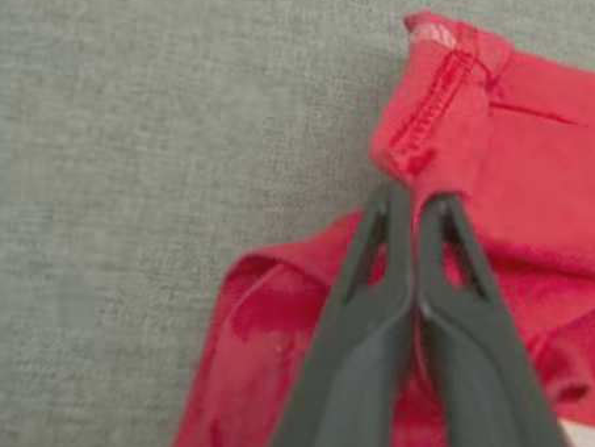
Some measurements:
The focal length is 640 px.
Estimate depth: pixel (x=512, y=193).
0.129 meters
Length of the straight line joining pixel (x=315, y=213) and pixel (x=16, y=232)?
0.061 meters
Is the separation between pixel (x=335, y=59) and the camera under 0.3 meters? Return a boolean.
true
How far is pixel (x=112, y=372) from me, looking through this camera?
0.133 meters
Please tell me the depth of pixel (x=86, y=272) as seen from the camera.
0.140 meters
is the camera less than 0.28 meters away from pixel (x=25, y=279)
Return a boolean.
true
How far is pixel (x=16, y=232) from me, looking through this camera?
0.141 meters
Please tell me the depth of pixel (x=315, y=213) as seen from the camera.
0.154 meters
